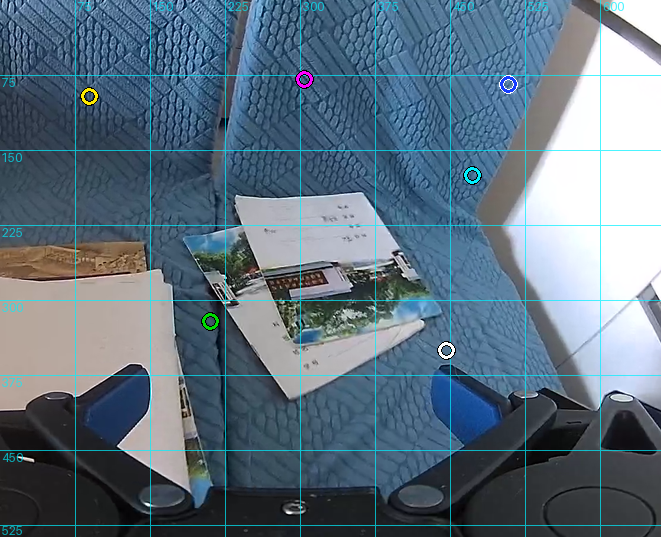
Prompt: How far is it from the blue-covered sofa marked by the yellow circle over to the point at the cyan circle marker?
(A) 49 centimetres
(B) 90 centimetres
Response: (A) 49 centimetres

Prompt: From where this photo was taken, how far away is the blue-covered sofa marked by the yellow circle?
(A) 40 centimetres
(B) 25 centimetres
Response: (A) 40 centimetres

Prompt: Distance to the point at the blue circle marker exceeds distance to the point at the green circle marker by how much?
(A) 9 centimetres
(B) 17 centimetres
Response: (A) 9 centimetres

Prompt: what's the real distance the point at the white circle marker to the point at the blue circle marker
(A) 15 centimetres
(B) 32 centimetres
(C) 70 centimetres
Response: (B) 32 centimetres

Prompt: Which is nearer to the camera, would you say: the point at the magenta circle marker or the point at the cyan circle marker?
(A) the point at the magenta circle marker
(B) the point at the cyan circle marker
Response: (A) the point at the magenta circle marker

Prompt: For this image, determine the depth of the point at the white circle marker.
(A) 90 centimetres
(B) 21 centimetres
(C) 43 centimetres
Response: (C) 43 centimetres

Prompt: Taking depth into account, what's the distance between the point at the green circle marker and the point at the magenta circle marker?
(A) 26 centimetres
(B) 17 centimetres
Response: (A) 26 centimetres

